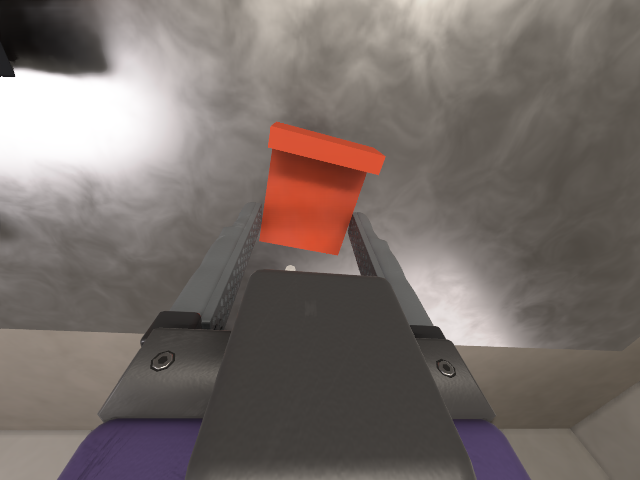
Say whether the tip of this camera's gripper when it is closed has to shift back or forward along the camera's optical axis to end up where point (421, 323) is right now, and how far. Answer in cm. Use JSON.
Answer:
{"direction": "back", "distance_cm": 8.4}

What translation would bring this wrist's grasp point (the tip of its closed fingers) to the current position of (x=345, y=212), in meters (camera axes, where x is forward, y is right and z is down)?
(-0.005, 0.027, -0.003)

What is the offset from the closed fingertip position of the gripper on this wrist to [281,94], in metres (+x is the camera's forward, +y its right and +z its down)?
(0.071, -0.030, -0.133)

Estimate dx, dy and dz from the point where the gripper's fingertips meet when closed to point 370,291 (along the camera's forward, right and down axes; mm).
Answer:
(-120, 20, 26)

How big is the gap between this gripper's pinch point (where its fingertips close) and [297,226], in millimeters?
9

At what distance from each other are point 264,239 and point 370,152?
9.4 centimetres

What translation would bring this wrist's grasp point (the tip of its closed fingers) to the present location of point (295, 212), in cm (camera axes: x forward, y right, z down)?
(-0.7, -0.7, -0.3)

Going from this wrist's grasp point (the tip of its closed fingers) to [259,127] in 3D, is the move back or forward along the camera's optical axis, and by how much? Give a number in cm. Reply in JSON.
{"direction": "forward", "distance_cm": 8.6}

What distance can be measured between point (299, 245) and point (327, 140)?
0.080m

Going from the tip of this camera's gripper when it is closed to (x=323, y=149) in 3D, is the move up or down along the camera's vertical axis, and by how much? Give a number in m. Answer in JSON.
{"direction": "up", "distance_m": 0.031}

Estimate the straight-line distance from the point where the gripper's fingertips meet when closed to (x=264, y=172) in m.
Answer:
0.139

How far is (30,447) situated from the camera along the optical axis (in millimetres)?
2165

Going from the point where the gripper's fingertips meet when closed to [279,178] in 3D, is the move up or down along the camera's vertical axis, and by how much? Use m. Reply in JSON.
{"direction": "up", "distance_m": 0.023}

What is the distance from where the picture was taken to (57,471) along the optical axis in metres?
2.057

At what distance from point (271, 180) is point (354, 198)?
0.055m

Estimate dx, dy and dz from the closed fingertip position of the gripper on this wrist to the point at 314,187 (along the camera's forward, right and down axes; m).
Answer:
(-0.015, 0.006, -0.019)

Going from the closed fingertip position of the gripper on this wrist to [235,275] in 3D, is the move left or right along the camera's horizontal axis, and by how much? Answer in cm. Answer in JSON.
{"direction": "left", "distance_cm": 2.6}

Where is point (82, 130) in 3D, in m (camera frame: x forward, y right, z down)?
(0.247, -0.250, -0.115)

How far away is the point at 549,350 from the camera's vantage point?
1997 millimetres

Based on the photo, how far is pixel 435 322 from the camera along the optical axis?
1.417ft
